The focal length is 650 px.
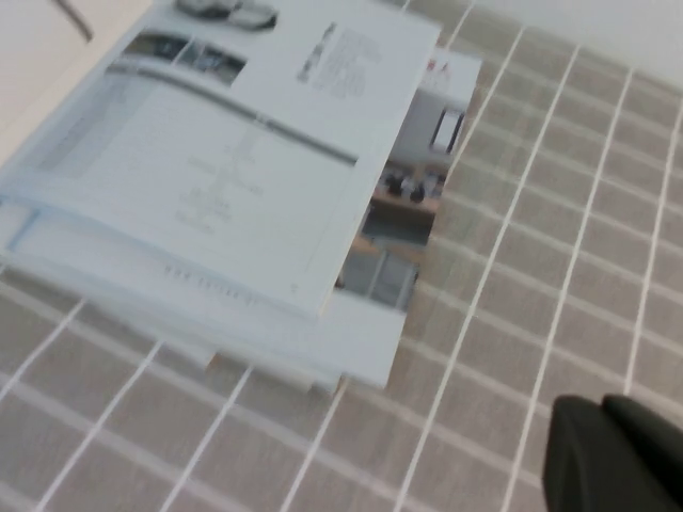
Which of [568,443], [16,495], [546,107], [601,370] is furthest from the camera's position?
[546,107]

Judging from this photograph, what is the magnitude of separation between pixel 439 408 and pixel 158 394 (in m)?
0.141

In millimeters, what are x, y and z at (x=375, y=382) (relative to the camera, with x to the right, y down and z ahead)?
(18, 57, 329)

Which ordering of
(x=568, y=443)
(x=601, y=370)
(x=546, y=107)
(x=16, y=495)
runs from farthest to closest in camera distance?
(x=546, y=107)
(x=601, y=370)
(x=16, y=495)
(x=568, y=443)

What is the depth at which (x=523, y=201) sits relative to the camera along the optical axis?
1.412 feet

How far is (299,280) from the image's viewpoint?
351 millimetres

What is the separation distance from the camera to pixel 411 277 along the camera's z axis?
0.370 m

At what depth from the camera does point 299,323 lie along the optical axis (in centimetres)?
33.9

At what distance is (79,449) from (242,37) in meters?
0.292

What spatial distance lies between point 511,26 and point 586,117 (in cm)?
10.8

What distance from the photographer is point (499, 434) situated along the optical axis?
0.333 metres

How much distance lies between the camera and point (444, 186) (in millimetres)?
426

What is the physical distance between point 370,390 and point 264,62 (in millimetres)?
239

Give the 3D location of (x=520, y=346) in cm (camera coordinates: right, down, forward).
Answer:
(10.2, 4.3, 36.6)

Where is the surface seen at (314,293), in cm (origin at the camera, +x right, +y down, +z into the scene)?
(-1.3, 1.3, 34.8)

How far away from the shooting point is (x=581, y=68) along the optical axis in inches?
20.49

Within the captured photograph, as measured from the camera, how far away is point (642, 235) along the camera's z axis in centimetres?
43.1

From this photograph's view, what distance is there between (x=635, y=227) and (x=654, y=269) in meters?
0.033

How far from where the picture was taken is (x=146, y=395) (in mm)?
314

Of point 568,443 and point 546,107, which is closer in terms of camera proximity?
point 568,443

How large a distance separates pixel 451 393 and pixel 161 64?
27.5 cm

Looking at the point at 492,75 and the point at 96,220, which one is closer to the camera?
the point at 96,220

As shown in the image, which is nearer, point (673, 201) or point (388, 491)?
point (388, 491)
